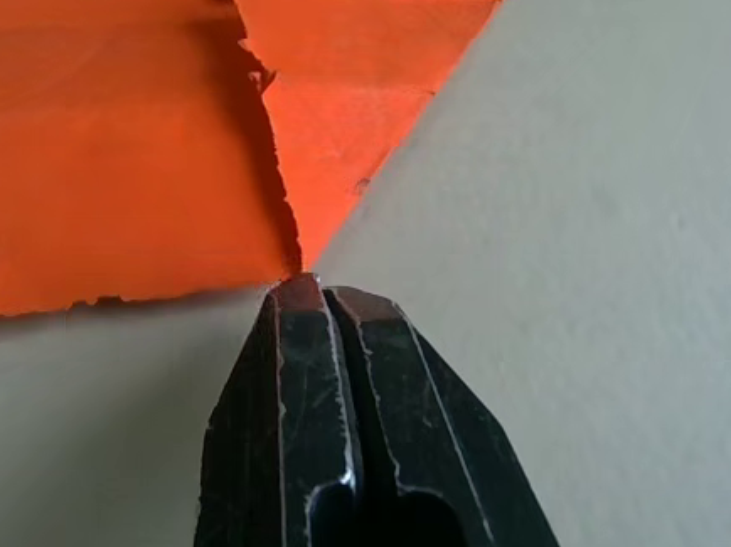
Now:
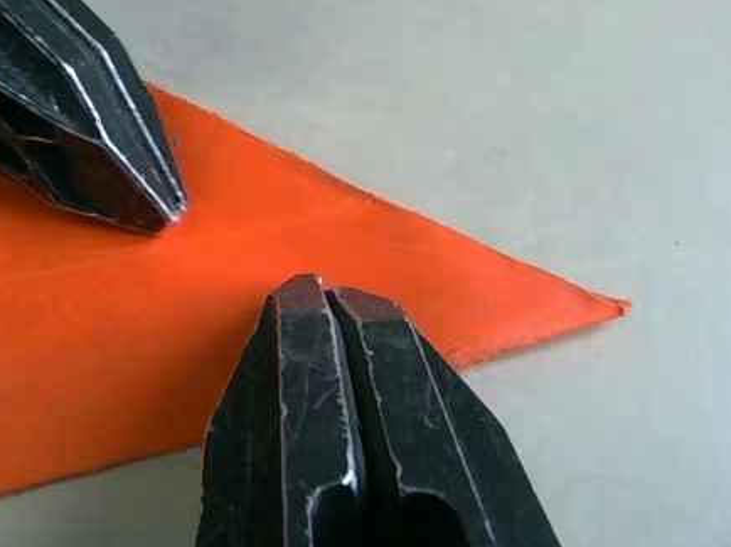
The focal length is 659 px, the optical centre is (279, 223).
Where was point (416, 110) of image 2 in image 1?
out of view
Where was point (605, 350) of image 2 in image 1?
[540, 40]
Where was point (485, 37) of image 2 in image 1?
out of view
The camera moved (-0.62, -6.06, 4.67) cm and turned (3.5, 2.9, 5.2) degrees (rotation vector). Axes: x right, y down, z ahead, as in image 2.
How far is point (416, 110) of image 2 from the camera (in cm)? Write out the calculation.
Match in image 1: out of view, so can't triangulate
Depth: about 14.4 cm
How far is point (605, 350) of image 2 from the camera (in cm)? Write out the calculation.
Match in image 1: (540, 40)
Lens distortion: small
With the camera's turn undone = (540, 40) rotated by (-3.5, -2.9, -5.2) degrees = (483, 65)
Parallax in y = 65 - 350 = -285 px
Pixels from centre = 65 - 223 = -158 px
Depth = (focal length * move down - pixels from centre * move ahead) / parallax = (659 * (-6.06) - (-158) * 4.67) / (-285) = (-3993.54 - (-737.86)) / (-285) = -3255.68 / (-285) = 11.4 cm
